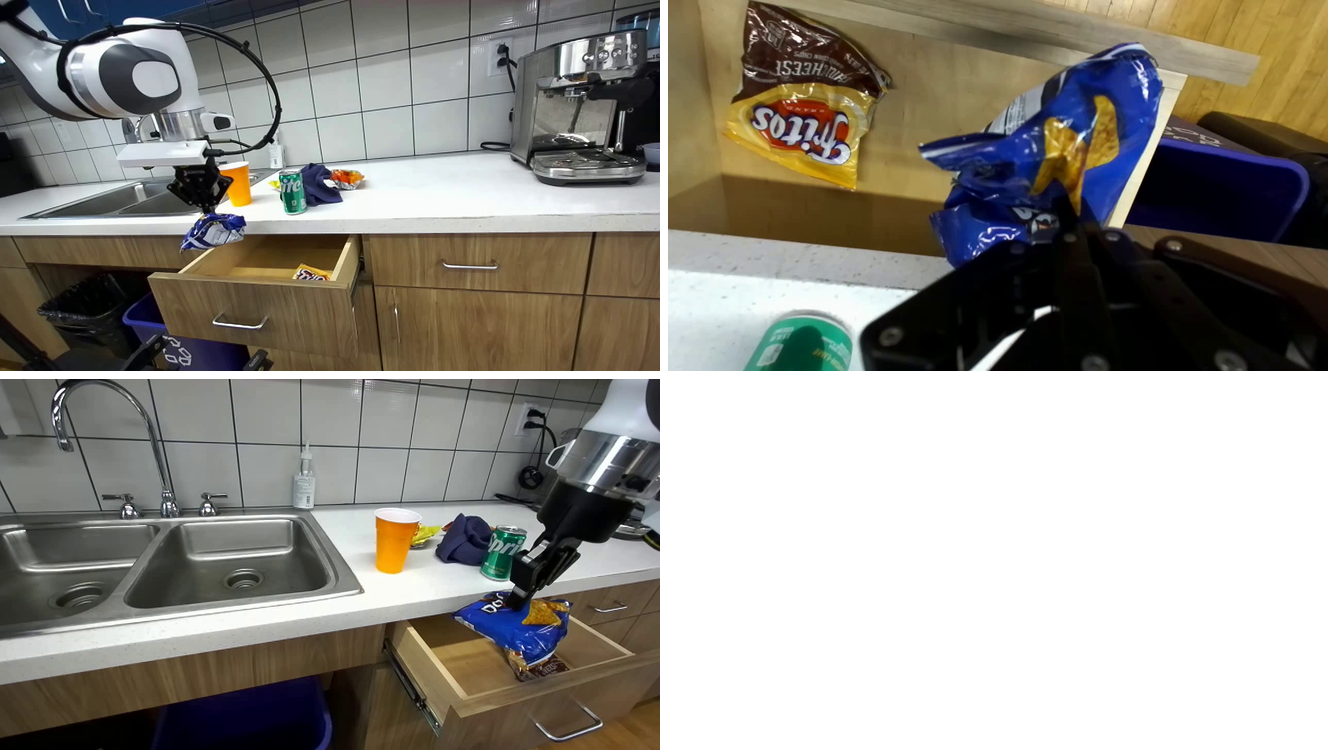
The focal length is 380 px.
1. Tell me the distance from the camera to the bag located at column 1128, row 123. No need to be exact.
Roughly 14 centimetres from the viewpoint.
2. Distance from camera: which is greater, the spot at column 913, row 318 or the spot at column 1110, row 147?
The spot at column 1110, row 147, by depth.
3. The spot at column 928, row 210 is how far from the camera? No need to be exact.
38 centimetres from the camera.
